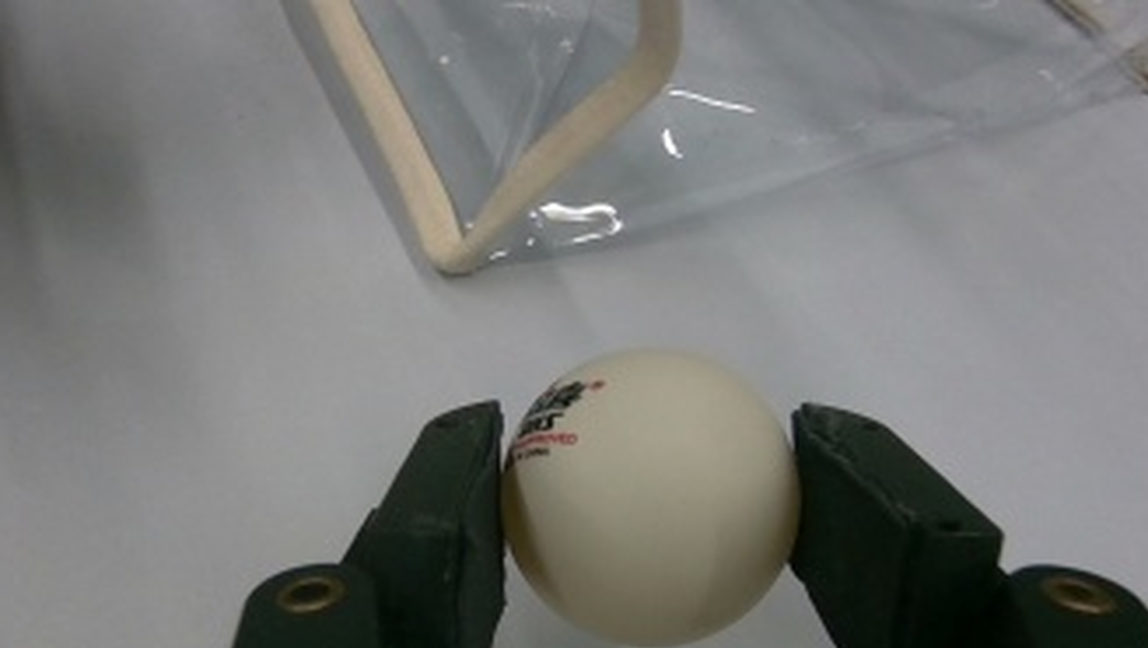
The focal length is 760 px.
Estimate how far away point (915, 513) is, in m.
0.069
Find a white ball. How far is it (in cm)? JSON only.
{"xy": [652, 481], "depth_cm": 7.2}
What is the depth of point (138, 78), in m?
0.206
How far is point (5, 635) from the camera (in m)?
0.135
